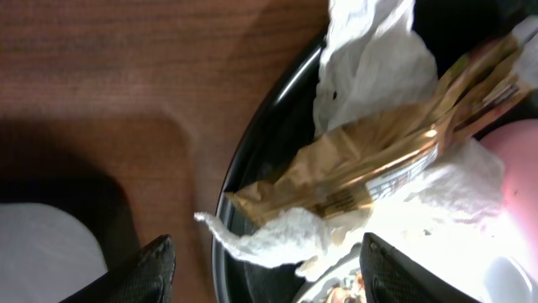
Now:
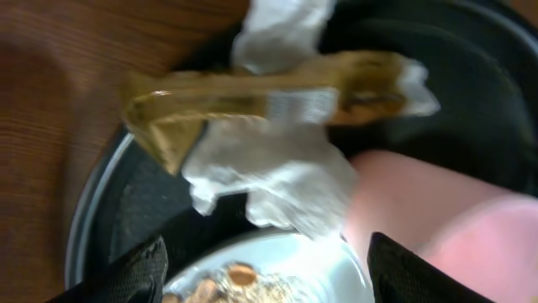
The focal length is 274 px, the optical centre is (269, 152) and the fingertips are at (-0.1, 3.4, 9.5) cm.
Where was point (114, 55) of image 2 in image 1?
[213, 98]
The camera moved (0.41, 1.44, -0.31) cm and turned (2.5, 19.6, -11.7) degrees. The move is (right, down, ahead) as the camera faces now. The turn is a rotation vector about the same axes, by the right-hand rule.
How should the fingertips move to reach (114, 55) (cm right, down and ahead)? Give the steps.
Same point in image 1: (213, 98)
Lens distortion: small
With the camera's turn undone = (213, 98) rotated by (-2.5, -19.6, 11.7) degrees = (119, 82)
Shift in y = 82 - 55 = 27 px
Pixels from centre = 82 - 152 = -70 px
Depth = (focal length · move down - pixels from centre · move ahead) / shift = (274 · 1.44 - (-70) · (-0.31)) / 27 = (394.56 - 21.7) / 27 = 372.86 / 27 = 13.8 cm
Right of the camera = (x - centre x) · depth / focal length = (114 - 269) · 13.8 / 274 = -7.8 cm
Down from the camera = (y - centre y) · depth / focal length = (55 - 152) · 13.8 / 274 = -4.9 cm
Offset = (right, down, depth) - fingertips = (-7.8, -4.9, 13.8) - (-0.1, 3.4, 9.5) = (-7.7, -8.3, 4.3) cm
Is that point where the fingertips would close? no
